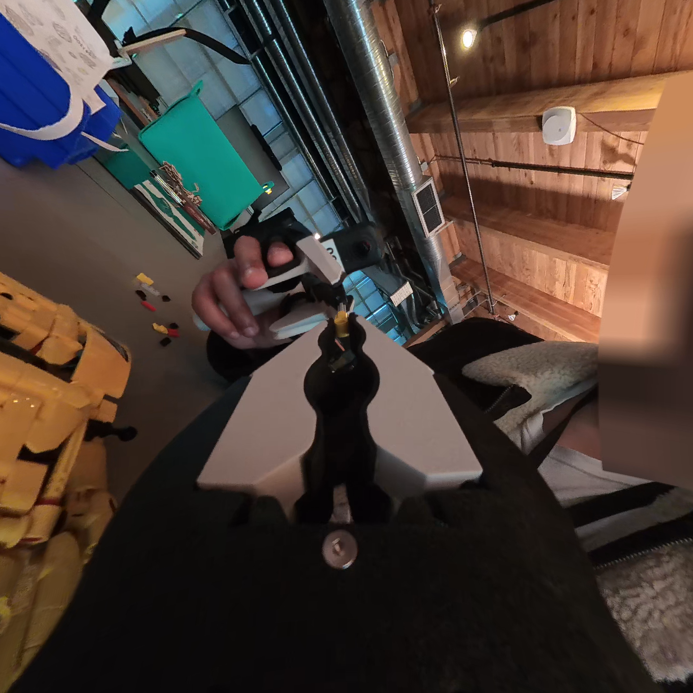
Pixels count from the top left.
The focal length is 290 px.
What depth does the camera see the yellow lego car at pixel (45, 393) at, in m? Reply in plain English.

The yellow lego car at pixel (45, 393) is at a depth of 0.104 meters.

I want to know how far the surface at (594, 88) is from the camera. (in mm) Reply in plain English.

The surface at (594, 88) sits 2121 millimeters from the camera.

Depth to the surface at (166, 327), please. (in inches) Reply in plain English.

The surface at (166, 327) lies at roughly 13.6 inches from the camera.

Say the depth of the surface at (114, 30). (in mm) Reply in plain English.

The camera is separated from the surface at (114, 30) by 4406 millimeters.

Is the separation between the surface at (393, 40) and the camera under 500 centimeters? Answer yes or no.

yes

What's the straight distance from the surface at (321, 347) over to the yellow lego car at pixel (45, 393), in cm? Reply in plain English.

The straight-line distance between the surface at (321, 347) and the yellow lego car at pixel (45, 393) is 10.0 centimeters.

